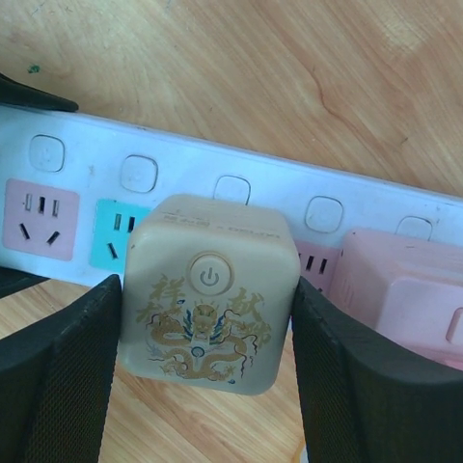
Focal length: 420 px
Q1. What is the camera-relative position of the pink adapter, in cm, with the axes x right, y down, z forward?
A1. (7.2, 2.5, 12.9)

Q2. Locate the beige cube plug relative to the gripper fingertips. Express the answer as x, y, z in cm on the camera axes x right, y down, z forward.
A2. (0.2, -1.1, -2.2)

